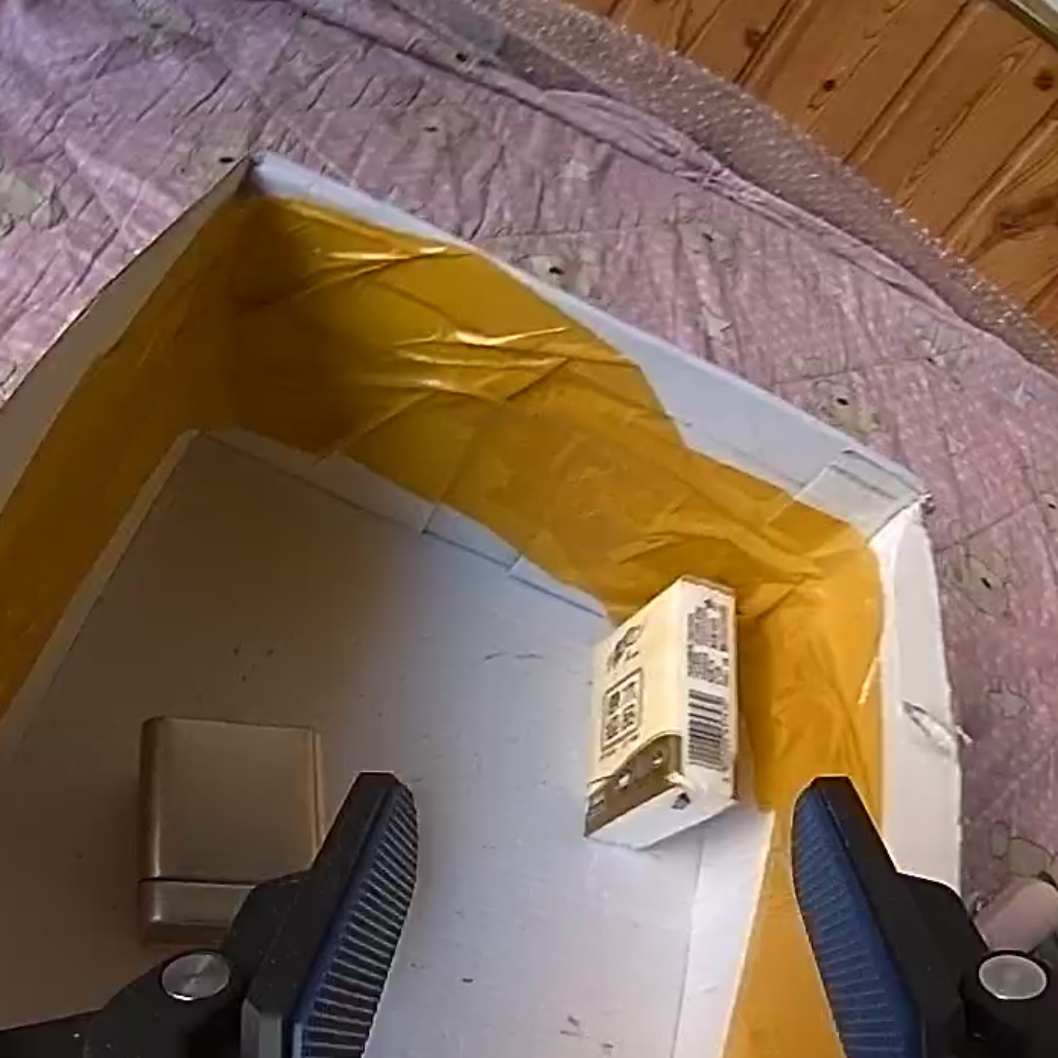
Which way must the gold case @ [231, 818] move to reach the cream carton @ [672, 727], left or right?
=> Right
Vertically in the image, from the white foam box @ [763, 415] to the cream carton @ [672, 727]: up or down?
=> Down
On the image's horizontal axis, does the gold case @ [231, 818] fall left or right of the white foam box @ [763, 415]?
=> Left
For the gold case @ [231, 818] to reach the white foam box @ [763, 415], which vertical direction in the image does it need to move?
=> Up
